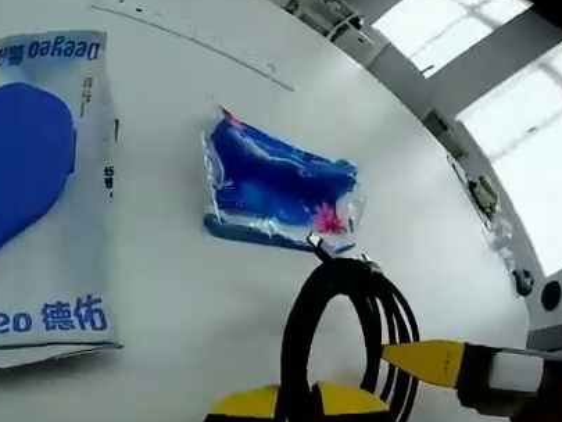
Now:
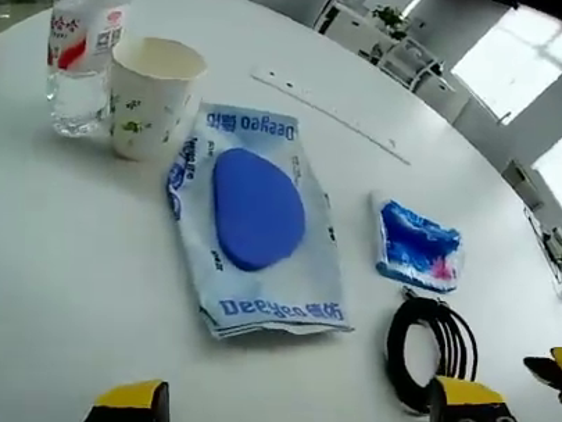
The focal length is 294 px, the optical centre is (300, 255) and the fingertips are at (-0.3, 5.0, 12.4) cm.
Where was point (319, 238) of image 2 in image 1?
[89, 187]
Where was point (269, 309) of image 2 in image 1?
out of view
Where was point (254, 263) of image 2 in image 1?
out of view
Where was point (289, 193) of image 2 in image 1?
[58, 129]
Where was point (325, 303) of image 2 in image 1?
[79, 299]
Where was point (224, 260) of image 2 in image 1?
out of view
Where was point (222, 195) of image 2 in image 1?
out of view
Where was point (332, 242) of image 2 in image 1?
[107, 191]
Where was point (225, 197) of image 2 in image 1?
out of view
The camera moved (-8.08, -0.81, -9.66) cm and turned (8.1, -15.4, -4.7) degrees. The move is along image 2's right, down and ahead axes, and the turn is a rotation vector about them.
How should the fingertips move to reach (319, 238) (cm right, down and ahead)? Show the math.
Same point in image 1: (89, 187)
Lens distortion: too large to triangulate
Depth ≈ 23.3 cm
Right of the camera = (x − centre x) × depth ÷ focal length = (319 − 300) × 23.3 ÷ 294 = 1.5 cm
Down from the camera = (y − centre y) × depth ÷ focal length = (238 − 255) × 23.3 ÷ 294 = -1.3 cm
From the fingertips = (right, down, depth) − fingertips = (1.5, -1.3, 23.3) − (-0.3, 5.0, 12.4) = (1.8, -6.3, 10.9) cm
Is that point where the fingertips would close? no
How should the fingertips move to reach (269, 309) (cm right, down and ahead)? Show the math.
Same point in image 1: out of view, so can't triangulate
Depth ≈ 16.9 cm
Right of the camera = (x − centre x) × depth ÷ focal length = (269 − 300) × 16.9 ÷ 294 = -1.8 cm
Down from the camera = (y − centre y) × depth ÷ focal length = (309 − 255) × 16.9 ÷ 294 = 3.1 cm
From the fingertips = (right, down, depth) − fingertips = (-1.8, 3.1, 16.9) − (-0.3, 5.0, 12.4) = (-1.5, -1.9, 4.5) cm
Is that point where the fingertips would close? no
